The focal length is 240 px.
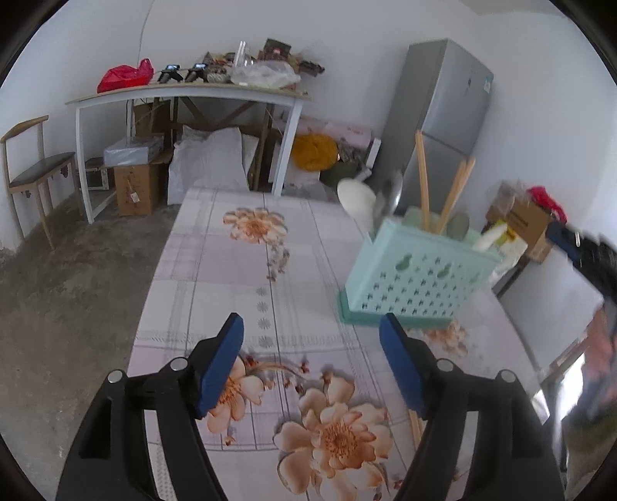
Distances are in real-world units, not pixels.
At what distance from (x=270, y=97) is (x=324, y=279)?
74.5 cm

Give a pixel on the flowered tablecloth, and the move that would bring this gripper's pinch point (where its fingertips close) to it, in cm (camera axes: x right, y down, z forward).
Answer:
(216,270), offset (-12.2, -2.1, 16.7)

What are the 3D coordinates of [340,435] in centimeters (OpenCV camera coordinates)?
(2.9, 16.0, 17.2)

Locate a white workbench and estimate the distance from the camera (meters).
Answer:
(185, 93), 0.645 meters

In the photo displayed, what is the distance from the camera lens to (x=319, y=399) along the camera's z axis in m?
0.199

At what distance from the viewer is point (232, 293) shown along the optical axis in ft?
0.904

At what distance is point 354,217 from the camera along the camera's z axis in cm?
24.6

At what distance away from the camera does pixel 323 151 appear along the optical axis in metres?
1.568

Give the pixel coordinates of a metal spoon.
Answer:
(390, 197)

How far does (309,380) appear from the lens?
0.213 metres

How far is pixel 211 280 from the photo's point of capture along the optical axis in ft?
0.928

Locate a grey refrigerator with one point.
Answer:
(444, 112)

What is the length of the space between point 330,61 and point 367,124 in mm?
689

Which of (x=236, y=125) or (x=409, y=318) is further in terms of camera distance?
(x=236, y=125)

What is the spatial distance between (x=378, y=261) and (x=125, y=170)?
129.5 cm

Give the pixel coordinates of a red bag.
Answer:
(123,75)

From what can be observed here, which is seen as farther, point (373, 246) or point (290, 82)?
point (290, 82)

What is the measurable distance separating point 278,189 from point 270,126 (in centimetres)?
93.8

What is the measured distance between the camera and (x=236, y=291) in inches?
11.05

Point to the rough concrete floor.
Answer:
(77,262)

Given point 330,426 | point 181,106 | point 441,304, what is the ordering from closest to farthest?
point 330,426, point 441,304, point 181,106

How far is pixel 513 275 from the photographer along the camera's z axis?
1.163m

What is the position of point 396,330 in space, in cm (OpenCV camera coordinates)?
(3.9, 3.2, 9.8)
